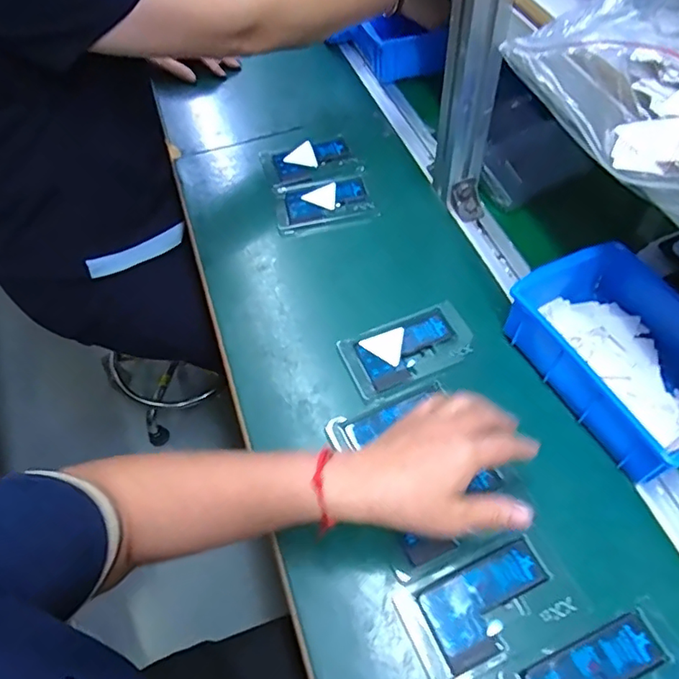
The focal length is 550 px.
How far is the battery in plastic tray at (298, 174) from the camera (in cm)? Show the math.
Endpoints: (265, 175), (352, 153)
Real size: about 11.6 cm
Apparent size = sqrt((352 - 265)^2 + (175 - 153)^2) = 90 px
Distance from the camera = focal length * real size / apparent size = 550 * 11.6 / 90 = 70.9 cm
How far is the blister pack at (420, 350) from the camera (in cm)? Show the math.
Endpoints: (350, 376), (463, 320)
Real size: about 12.5 cm
Apparent size = sqrt((463 - 350)^2 + (376 - 320)^2) = 126 px
Distance from the camera = focal length * real size / apparent size = 550 * 12.5 / 126 = 54.6 cm
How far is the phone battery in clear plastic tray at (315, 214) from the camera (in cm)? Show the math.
Endpoints: (276, 214), (368, 194)
Real size: about 11.4 cm
Apparent size = sqrt((368 - 276)^2 + (214 - 194)^2) = 94 px
Distance from the camera = focal length * real size / apparent size = 550 * 11.4 / 94 = 66.7 cm
